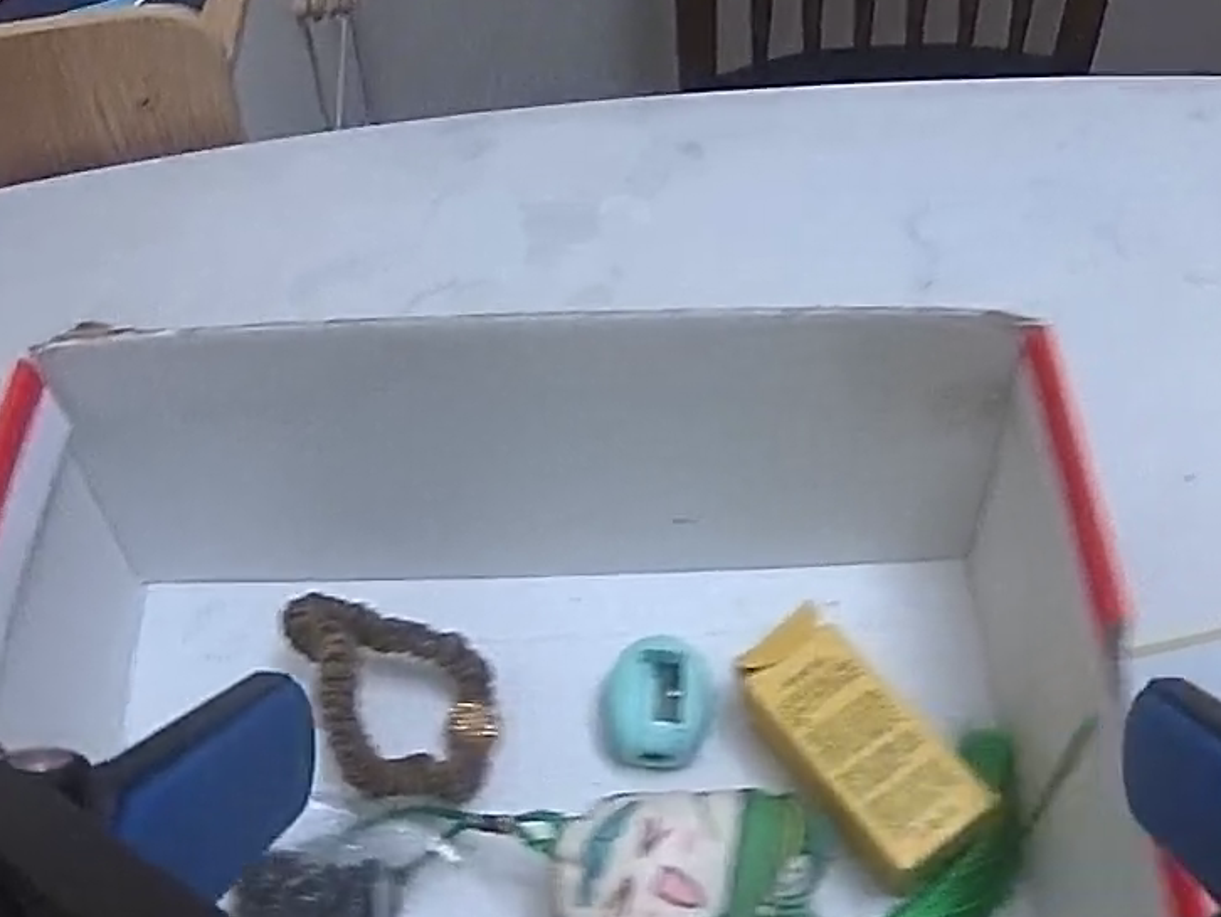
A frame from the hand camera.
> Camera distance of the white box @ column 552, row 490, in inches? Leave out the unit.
13.0
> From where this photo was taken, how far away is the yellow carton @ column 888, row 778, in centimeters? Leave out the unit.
28.8
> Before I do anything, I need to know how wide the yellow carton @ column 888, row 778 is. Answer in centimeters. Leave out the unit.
3.2
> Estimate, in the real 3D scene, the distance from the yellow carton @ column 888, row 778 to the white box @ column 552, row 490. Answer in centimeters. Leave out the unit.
11.6
